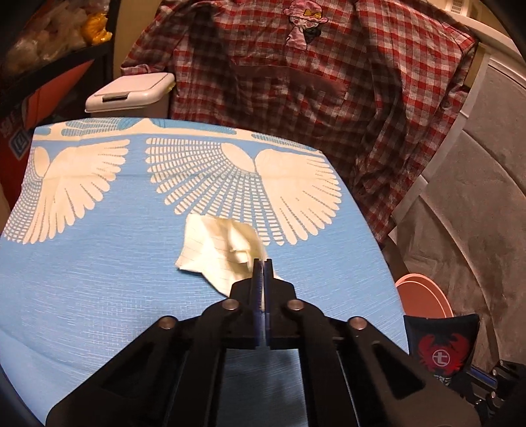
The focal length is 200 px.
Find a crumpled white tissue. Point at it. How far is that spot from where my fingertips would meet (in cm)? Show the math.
Where the fingertips would meet: pixel (263, 266), depth ~ 13.1 cm
Crumpled white tissue: pixel (220, 250), depth ~ 15.8 cm
Ahead = object depth - fingertip depth = 15.8 - 13.1 = 2.7 cm
Right of the fingertips ~ -3.4 cm
Down from the fingertips ~ -0.6 cm
Total distance = sqrt(ahead**2 + right**2 + down**2) = sqrt(2.7**2 + (-3.4)**2 + (-0.6)**2) = 4.4 cm
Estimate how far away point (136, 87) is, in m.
0.32
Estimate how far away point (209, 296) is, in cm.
14.5
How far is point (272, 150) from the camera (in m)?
0.28
